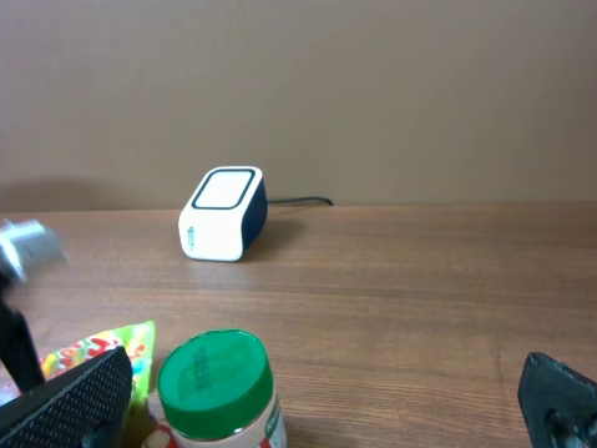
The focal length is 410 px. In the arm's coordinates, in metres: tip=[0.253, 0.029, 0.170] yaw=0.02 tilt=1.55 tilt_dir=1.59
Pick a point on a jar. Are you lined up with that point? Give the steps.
Jar: pixel (217, 389)
Where the gripper would land if lowered vertically: below the picture
Offset right in the picture ≈ -0.069 m
Offset up in the picture ≈ 0.087 m
Picture right, in the arm's axes = (cos(yaw), sin(yaw)) = (cos(0.02), sin(0.02)) = (1.000, 0.020)
Picture up, in the arm's axes = (-sin(yaw), cos(yaw)) = (-0.020, 1.000)
Move = offset right × picture right + offset up × picture up = -0.069 × (1.000, 0.020) + 0.087 × (-0.020, 1.000) = (-0.071, 0.086) m
Goal = tip + move = (0.253, 0.029) + (-0.071, 0.086) = (0.182, 0.115) m
Length of the move = √((-0.071)² + 0.086²) = 0.112 m
Lined up (within 0.02 m)? 0.112 ≥ 0.02, so no
